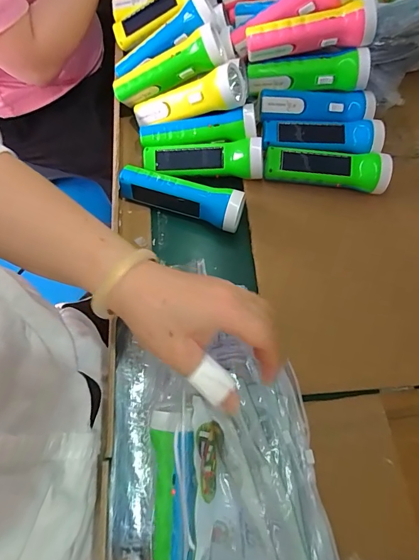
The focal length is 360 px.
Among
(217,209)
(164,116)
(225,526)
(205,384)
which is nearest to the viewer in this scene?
(205,384)

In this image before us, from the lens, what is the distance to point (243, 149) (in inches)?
18.53

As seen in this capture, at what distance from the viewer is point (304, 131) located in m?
0.486

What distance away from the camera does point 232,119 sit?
1.570 feet

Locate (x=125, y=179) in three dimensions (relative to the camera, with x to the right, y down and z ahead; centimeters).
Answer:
(-10.7, -13.1, 46.6)

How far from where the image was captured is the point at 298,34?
0.448m

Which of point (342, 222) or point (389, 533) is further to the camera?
point (342, 222)

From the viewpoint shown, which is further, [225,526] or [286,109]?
[286,109]

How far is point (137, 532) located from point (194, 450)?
11.5 centimetres

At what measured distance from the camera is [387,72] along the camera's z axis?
53.8 centimetres

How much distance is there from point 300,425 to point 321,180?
30.4 centimetres

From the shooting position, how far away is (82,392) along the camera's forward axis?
0.344m

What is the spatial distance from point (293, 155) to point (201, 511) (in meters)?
0.404

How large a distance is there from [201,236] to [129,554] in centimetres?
34.4

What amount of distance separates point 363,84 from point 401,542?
544mm

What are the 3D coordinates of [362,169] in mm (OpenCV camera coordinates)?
(201, -146, 464)

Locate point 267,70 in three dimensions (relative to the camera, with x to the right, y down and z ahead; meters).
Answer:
(0.081, -0.291, 0.483)

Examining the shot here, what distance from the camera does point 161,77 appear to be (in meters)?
0.486

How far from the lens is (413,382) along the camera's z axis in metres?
0.408

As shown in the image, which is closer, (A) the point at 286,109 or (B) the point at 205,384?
(B) the point at 205,384

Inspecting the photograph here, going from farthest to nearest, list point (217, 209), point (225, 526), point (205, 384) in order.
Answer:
1. point (217, 209)
2. point (225, 526)
3. point (205, 384)

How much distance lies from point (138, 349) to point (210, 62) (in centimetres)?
37.7

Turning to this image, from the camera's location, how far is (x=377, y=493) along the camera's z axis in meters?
0.363
